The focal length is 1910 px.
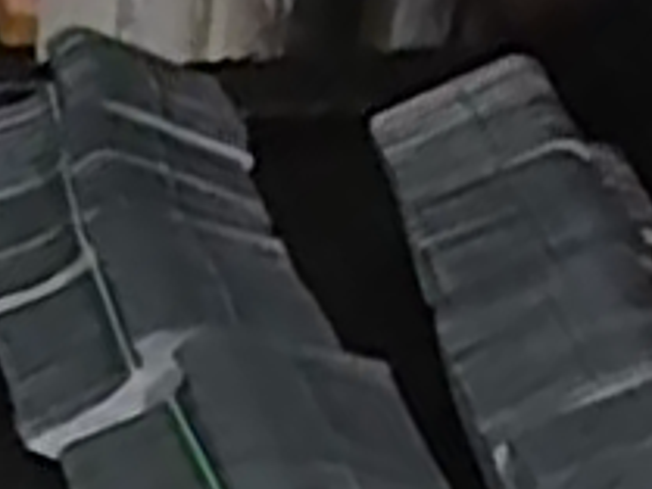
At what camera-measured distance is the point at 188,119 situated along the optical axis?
1.039 meters

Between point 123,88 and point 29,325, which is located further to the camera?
point 123,88

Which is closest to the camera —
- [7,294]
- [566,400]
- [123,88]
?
[566,400]

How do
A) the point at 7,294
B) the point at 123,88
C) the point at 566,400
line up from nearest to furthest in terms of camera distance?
the point at 566,400 < the point at 7,294 < the point at 123,88

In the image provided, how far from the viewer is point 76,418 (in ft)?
2.781

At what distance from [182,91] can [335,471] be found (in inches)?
14.17

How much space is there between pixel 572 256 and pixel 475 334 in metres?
0.061

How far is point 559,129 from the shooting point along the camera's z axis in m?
1.063

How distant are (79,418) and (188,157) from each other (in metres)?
0.199

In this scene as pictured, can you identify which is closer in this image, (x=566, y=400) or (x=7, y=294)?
(x=566, y=400)

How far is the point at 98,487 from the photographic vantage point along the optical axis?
81.9cm

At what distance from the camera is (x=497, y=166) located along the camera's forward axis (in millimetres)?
1022

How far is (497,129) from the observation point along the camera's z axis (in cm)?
106.7

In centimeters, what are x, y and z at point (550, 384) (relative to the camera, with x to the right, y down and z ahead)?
(9.9, 6.2, 85.8)

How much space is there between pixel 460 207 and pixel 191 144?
144mm

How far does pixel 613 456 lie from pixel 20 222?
348 millimetres

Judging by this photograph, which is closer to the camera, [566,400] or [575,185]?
[566,400]

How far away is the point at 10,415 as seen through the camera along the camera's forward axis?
2.816ft

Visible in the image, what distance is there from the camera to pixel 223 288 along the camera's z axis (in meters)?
0.908

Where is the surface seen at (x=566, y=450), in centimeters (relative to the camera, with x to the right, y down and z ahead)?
(10.3, 8.9, 83.2)

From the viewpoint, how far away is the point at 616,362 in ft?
2.782

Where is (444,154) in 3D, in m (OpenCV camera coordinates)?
(0.064, -0.049, 1.058)

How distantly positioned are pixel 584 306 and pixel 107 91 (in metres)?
0.299
